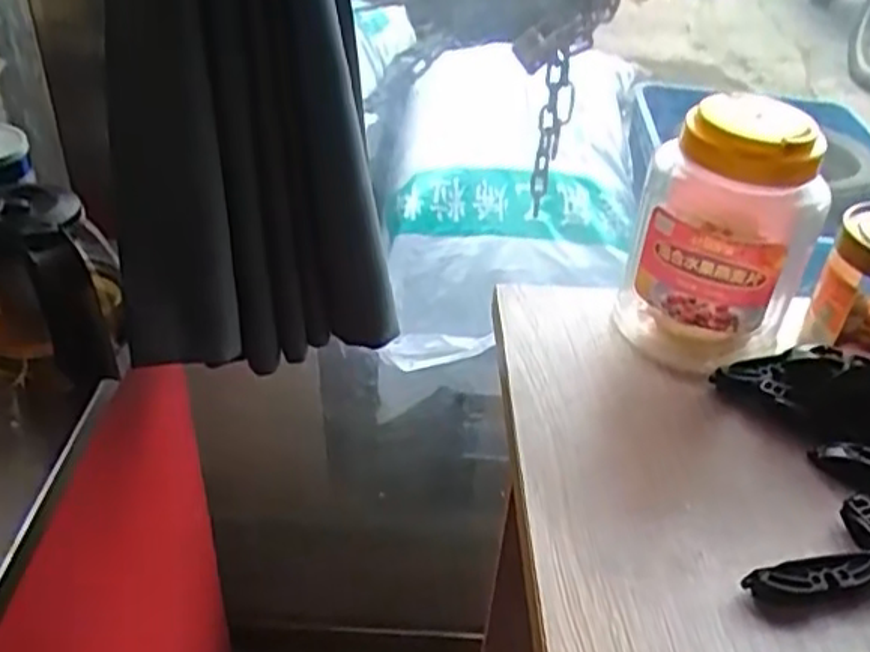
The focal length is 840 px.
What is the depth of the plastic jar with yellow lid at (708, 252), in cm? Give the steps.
Endpoints: (773, 99), (668, 366)
Actual span ~ 19.2 cm
Apparent span = sqrt((773 - 668)**2 + (366 - 99)**2) = 287 px
Distance = focal length * actual span / apparent span = 840 * 19.2 / 287 = 56.2 cm
